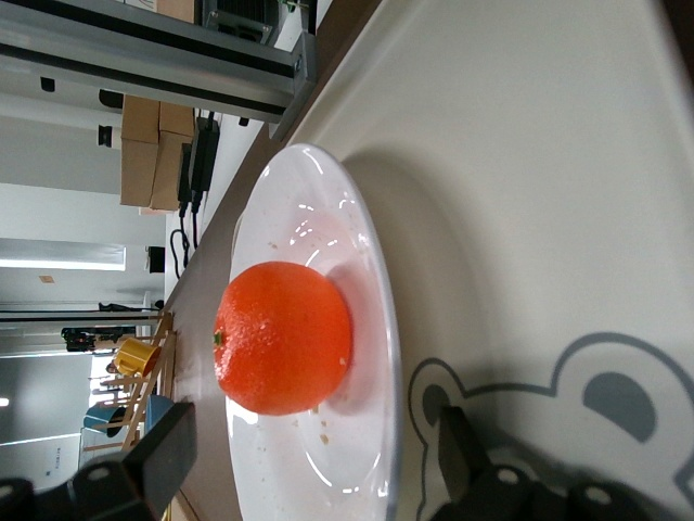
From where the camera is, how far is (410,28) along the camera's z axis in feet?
0.605

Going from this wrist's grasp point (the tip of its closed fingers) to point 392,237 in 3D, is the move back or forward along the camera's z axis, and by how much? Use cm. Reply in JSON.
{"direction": "forward", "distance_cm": 2.7}

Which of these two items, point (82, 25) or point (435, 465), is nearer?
point (435, 465)

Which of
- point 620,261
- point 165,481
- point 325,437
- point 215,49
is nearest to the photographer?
point 620,261

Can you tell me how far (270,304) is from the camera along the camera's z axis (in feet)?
0.597

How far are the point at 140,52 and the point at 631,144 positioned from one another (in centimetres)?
26.8

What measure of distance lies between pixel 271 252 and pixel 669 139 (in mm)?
218

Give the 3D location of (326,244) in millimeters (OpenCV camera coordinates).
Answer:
(-13, -10, 230)

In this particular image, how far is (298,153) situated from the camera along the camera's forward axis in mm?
200

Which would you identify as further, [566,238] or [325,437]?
[325,437]

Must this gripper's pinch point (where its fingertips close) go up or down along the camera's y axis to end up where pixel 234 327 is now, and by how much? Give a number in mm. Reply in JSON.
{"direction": "up", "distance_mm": 31}

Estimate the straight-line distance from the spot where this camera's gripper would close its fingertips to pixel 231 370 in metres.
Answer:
0.048

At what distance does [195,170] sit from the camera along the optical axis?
65.5 centimetres

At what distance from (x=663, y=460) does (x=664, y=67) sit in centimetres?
8.9

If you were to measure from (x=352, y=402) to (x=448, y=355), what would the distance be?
0.233ft

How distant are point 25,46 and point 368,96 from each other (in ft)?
0.644

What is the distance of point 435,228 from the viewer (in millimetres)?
165

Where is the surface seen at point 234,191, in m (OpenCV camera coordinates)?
(-0.134, -0.082, 0.488)

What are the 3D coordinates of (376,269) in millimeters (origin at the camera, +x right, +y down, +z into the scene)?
(9, 2, 134)

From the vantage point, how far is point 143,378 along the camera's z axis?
3.048 ft

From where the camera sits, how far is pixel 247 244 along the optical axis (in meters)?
0.286

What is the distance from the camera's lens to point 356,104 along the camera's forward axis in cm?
22.6

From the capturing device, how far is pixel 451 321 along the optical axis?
0.155 meters

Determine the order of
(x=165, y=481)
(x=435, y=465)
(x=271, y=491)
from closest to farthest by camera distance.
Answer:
1. (x=165, y=481)
2. (x=435, y=465)
3. (x=271, y=491)

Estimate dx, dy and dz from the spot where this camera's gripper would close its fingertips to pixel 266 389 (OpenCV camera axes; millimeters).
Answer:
(-25, -5, 16)

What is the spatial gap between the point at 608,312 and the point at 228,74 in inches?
10.53
